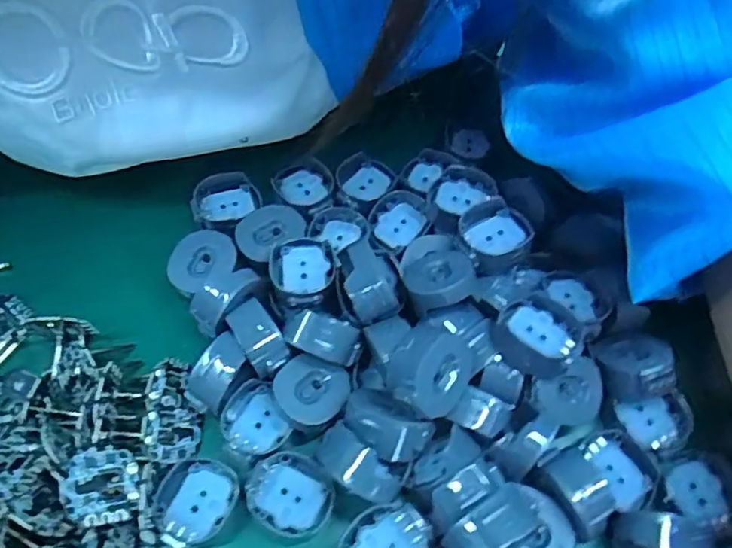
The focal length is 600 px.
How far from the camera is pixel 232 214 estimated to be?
26.0 centimetres

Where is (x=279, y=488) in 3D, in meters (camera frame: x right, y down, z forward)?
(-0.029, 0.073, 0.205)

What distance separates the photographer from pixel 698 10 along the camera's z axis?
17.1 centimetres

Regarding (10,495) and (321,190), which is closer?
(10,495)

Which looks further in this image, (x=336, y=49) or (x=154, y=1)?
(x=336, y=49)

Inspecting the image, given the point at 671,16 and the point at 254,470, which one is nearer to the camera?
the point at 671,16

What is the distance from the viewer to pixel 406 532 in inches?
7.32

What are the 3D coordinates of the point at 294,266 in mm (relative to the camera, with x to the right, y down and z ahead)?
(-27, -3, 232)

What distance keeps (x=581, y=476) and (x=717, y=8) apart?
0.14 metres

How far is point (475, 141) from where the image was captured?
0.926 feet

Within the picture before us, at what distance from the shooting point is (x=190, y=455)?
0.699 ft

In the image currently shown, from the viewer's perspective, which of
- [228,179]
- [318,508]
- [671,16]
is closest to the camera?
[671,16]

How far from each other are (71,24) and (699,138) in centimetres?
19.8

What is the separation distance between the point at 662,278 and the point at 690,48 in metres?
0.07

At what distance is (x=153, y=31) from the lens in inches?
7.72

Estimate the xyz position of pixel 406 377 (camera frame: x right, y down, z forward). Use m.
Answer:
(0.013, 0.033, 0.191)

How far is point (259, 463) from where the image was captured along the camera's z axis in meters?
0.20

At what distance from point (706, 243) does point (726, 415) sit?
78 mm

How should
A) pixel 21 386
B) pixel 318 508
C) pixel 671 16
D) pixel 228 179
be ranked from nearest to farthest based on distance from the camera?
pixel 671 16
pixel 318 508
pixel 21 386
pixel 228 179

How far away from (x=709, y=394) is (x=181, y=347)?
0.655 ft

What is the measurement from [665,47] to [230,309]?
16.4 cm

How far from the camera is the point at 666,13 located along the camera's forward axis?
17.3 cm

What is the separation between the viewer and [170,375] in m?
0.22
